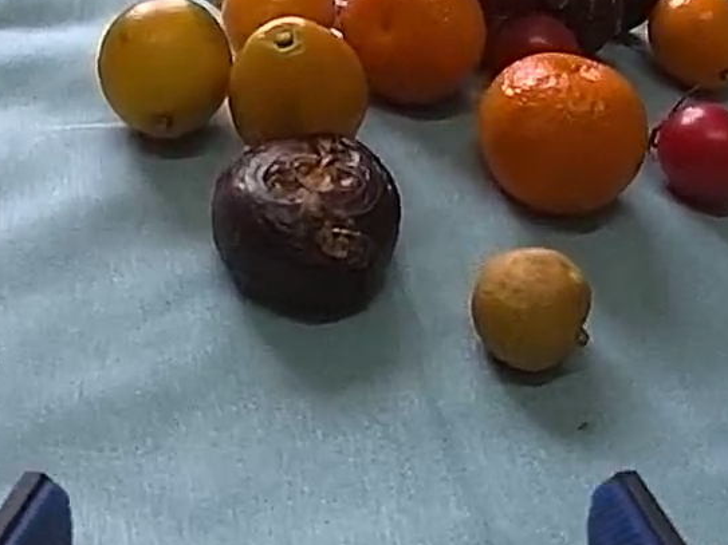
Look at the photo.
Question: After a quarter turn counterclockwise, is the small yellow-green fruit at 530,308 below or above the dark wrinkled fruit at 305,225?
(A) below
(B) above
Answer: B

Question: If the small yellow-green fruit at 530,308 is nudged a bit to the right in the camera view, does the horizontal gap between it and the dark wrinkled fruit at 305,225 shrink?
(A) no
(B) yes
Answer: A

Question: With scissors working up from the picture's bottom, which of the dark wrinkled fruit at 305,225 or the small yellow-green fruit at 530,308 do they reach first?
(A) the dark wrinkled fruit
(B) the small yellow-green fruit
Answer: B

